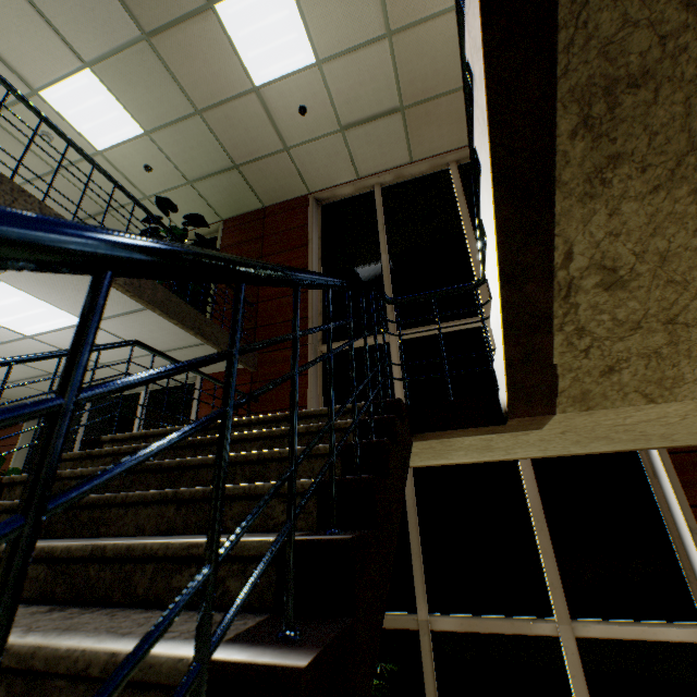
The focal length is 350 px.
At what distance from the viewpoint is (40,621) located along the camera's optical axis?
0.95 metres

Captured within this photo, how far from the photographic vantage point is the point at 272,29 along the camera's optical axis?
4.52 metres

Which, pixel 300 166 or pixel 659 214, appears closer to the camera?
pixel 659 214

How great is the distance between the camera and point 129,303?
12.7ft

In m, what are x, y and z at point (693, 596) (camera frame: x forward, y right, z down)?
(3.27, 3.23, 2.32)

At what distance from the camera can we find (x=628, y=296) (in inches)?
61.1

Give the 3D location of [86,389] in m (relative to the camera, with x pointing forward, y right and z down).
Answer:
(0.41, -0.31, 0.05)

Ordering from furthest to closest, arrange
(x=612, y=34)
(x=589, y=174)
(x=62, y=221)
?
(x=589, y=174)
(x=612, y=34)
(x=62, y=221)

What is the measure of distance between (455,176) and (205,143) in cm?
430

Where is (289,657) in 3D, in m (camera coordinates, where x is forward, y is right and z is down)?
(0.64, -0.11, 0.56)

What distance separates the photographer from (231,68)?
4879 mm

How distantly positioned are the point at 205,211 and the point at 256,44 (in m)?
3.30

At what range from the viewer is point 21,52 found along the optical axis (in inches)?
182

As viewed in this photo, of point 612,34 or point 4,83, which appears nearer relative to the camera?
point 612,34

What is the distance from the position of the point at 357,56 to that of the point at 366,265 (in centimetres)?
286

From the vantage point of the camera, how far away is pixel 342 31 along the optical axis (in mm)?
4555

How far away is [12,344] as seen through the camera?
15.2 feet

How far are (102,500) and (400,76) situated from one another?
610 centimetres

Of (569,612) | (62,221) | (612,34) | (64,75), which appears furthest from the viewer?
(64,75)

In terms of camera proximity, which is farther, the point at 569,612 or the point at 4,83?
the point at 569,612

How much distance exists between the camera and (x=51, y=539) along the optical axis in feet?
5.00

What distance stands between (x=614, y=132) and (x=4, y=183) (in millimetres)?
3797

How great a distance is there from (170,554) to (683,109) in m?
2.21
